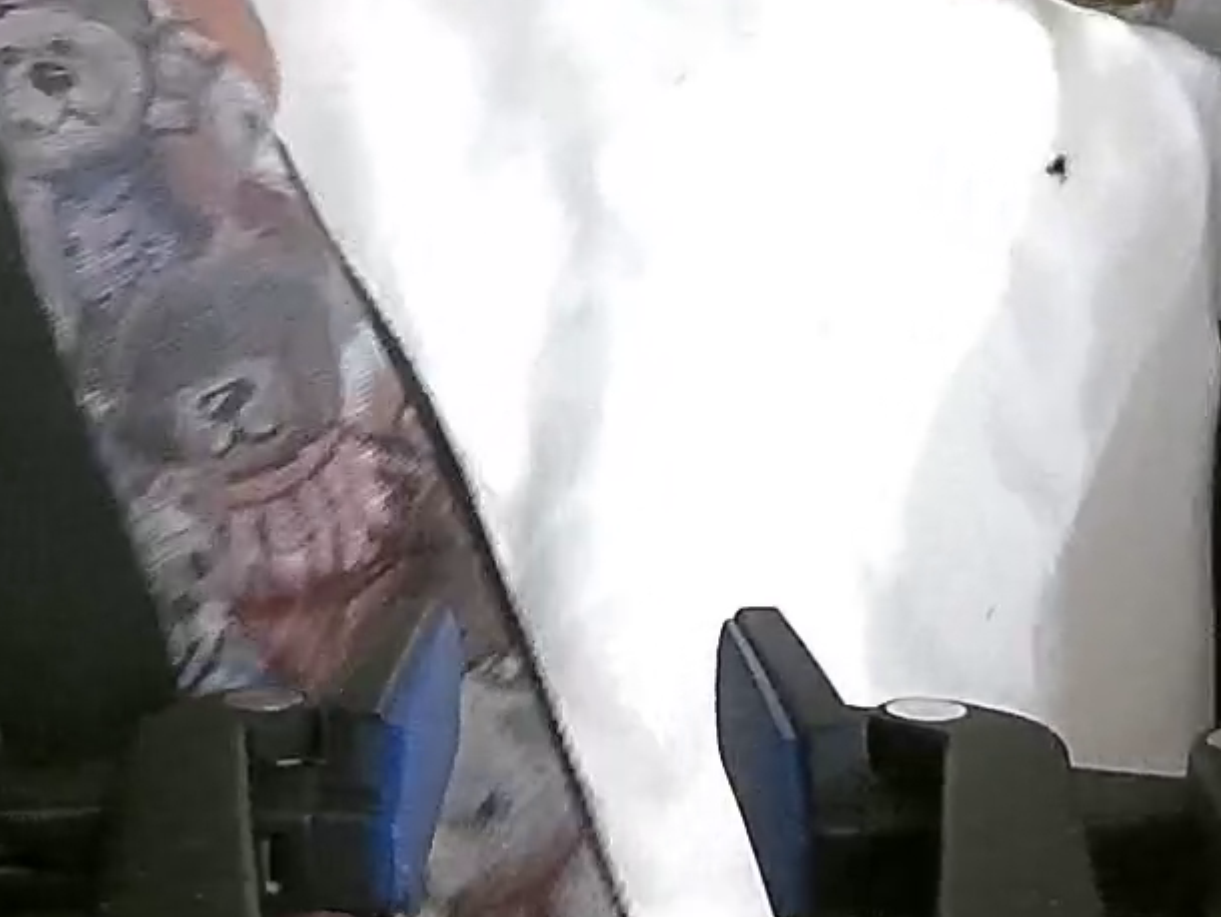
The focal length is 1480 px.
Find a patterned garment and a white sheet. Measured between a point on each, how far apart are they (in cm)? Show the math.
Patterned garment: pixel (279, 467), depth ≈ 22.5 cm
White sheet: pixel (789, 277), depth ≈ 25.8 cm
Offset across the image ≈ 8.8 cm
Depth offset = 25.8 - 22.5 = 3.3 cm
Straight-line distance = √(offset across the image² + depth offset²) = √(8.8² + 3.3²) = 9.4 cm
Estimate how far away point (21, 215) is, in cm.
23.8
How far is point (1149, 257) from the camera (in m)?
0.265
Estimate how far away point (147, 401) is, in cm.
22.9
